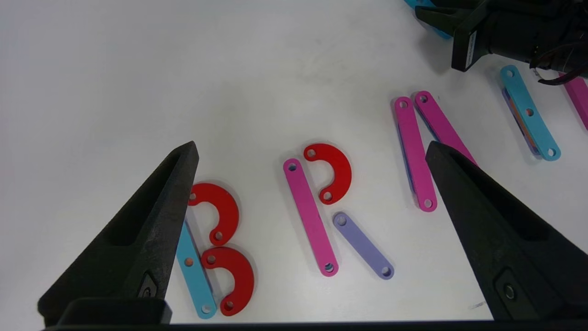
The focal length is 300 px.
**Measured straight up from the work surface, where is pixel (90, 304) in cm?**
approx. 26.6 cm

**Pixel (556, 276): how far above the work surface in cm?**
approx. 26.2 cm

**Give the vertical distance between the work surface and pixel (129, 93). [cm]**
approx. 0.0 cm

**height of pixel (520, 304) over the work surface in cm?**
approx. 25.3 cm

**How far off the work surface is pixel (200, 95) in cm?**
approx. 0.0 cm

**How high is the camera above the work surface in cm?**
approx. 32.9 cm

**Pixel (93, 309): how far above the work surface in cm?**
approx. 26.7 cm

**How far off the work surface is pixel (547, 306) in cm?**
approx. 26.2 cm

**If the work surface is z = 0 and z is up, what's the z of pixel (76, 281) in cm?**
approx. 26.0 cm

